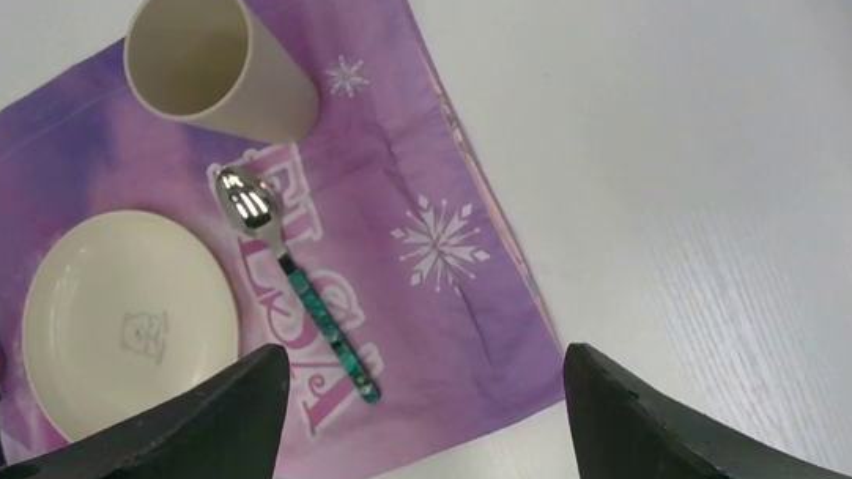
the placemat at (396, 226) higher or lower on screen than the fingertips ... Higher
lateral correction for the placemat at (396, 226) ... Left
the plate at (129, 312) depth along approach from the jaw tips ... 217 mm
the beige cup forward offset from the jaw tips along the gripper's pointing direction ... 300 mm
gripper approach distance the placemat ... 235 mm
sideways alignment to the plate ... 249 mm to the left
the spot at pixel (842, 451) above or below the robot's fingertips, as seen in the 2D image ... Below
